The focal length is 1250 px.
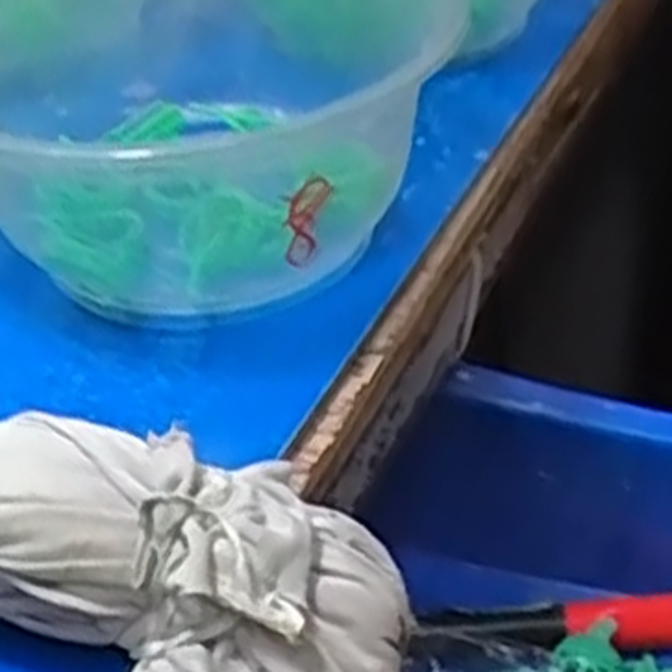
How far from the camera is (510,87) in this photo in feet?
1.272

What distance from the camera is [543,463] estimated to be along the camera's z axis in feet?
1.269

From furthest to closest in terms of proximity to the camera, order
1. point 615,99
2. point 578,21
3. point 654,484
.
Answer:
point 615,99
point 578,21
point 654,484

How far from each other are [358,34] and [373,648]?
0.194 metres

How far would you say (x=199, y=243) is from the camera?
0.993 feet

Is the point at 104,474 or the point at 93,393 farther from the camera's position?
the point at 93,393

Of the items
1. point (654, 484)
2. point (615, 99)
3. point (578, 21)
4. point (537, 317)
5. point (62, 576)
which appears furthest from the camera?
point (537, 317)

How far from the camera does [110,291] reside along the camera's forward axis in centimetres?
30.7

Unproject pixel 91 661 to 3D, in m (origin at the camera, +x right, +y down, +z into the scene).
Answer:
(-0.044, 0.058, 0.220)

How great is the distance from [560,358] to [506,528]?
2.235ft

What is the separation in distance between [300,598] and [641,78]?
2.098ft

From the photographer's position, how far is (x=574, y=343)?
1.056 metres

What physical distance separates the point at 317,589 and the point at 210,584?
2.0 cm

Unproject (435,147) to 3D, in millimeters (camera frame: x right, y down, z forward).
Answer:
(29, -54, 367)

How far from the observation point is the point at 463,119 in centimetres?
37.6

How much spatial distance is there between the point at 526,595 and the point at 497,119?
0.159 m

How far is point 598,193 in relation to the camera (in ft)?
2.989

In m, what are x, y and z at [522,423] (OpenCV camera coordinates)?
(0.057, 0.027, 0.379)

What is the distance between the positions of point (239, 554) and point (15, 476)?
0.130 ft

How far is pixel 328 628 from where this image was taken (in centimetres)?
20.6

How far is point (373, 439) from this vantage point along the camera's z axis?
31.5 centimetres

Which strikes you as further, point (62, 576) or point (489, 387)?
point (489, 387)

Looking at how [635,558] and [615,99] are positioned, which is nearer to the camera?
[635,558]
